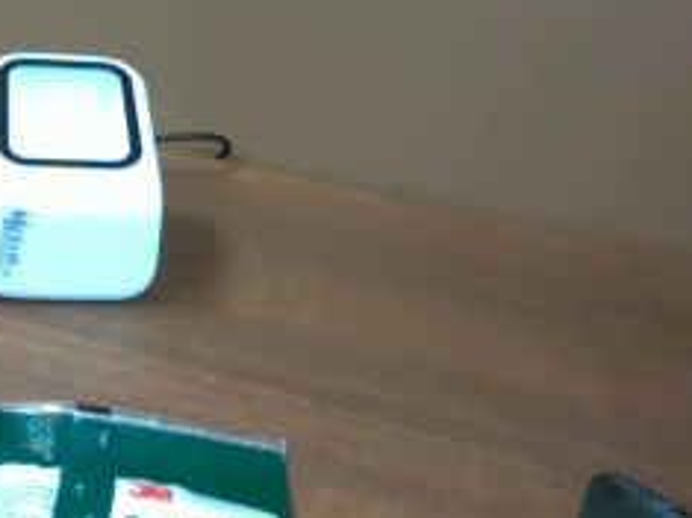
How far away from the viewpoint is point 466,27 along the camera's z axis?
59.4cm

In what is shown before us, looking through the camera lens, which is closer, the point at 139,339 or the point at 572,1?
the point at 139,339

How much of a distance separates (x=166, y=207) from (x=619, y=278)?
0.857 ft

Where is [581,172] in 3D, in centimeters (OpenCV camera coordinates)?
(13.9, -5.5, 63.4)

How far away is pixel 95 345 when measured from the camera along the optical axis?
0.430 metres

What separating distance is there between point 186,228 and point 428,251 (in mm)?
140

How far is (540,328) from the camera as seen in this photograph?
1.731 ft

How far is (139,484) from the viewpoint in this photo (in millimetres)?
344

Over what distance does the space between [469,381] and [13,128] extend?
247 mm

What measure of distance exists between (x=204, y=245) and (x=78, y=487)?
21.6 centimetres

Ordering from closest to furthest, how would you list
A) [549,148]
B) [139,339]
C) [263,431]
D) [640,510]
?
[640,510] → [263,431] → [139,339] → [549,148]

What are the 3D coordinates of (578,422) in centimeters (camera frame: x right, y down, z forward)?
(9.7, 7.0, 46.4)

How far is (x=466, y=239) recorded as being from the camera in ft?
1.974

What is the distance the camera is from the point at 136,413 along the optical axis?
0.397 meters

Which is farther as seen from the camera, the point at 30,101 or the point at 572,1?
the point at 572,1

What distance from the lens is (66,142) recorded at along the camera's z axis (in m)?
0.452

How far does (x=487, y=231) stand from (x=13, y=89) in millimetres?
303

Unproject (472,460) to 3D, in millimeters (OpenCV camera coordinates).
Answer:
(48, 81, 421)

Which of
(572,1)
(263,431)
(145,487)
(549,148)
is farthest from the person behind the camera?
(549,148)

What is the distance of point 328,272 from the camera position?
53.4 cm

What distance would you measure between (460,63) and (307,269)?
170mm

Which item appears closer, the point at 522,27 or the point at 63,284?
the point at 63,284

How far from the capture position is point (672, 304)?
581 mm
